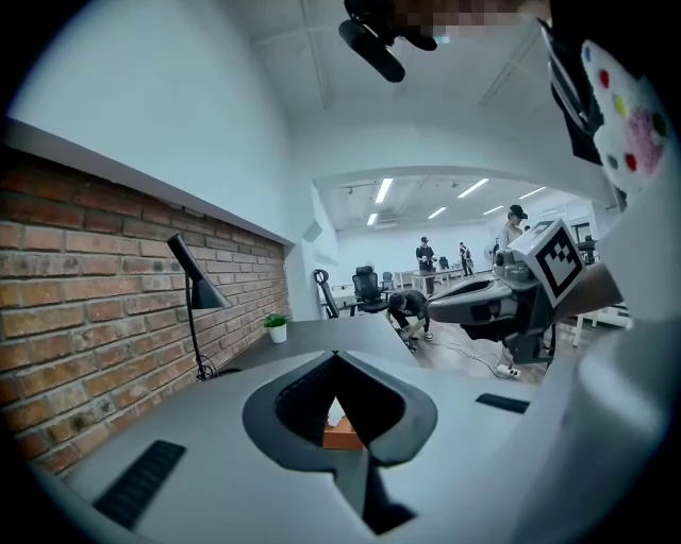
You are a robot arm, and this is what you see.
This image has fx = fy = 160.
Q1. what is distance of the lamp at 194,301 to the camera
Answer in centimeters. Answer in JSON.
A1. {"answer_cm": 40.0}

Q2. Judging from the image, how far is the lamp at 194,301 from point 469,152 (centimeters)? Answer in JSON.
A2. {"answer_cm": 289.1}

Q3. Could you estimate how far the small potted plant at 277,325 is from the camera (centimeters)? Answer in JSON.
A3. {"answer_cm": 83.0}

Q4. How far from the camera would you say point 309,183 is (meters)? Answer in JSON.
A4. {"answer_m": 1.524}

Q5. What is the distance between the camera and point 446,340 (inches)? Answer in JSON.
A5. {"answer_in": 74.4}

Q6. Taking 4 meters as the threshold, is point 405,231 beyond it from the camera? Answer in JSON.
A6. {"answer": true}

